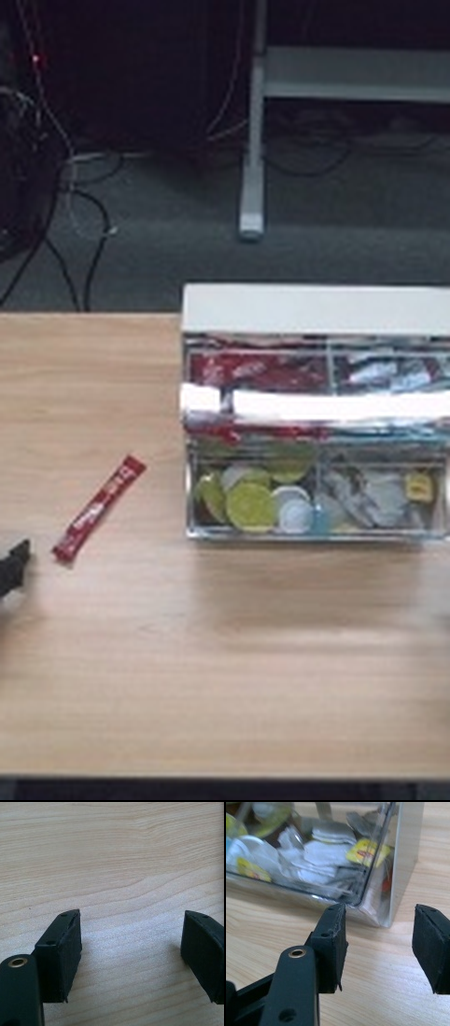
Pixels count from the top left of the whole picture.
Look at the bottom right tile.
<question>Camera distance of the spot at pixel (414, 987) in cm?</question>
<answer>16</answer>
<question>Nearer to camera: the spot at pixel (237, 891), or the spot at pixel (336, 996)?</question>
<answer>spot at pixel (336, 996)</answer>
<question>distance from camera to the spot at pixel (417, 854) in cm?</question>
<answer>25</answer>
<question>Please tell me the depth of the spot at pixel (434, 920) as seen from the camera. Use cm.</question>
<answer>8</answer>
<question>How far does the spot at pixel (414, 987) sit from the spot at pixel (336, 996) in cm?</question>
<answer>7</answer>
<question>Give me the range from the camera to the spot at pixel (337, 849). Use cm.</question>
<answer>18</answer>
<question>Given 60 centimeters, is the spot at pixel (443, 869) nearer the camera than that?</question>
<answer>Yes.</answer>
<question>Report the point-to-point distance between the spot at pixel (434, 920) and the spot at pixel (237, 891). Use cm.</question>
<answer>27</answer>
